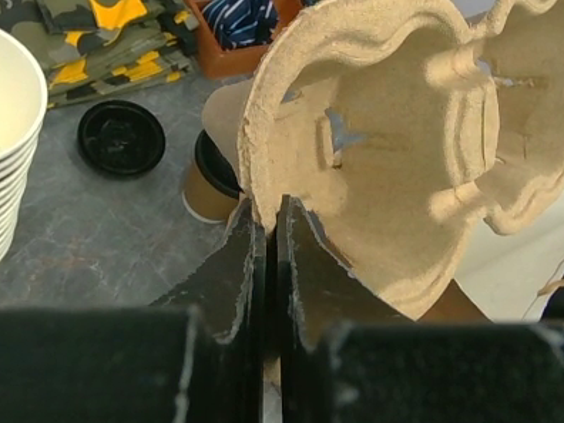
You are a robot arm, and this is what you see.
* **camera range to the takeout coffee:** 53.6 cm
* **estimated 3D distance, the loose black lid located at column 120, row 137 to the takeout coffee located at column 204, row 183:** 11.9 cm
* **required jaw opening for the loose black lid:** 8.9 cm
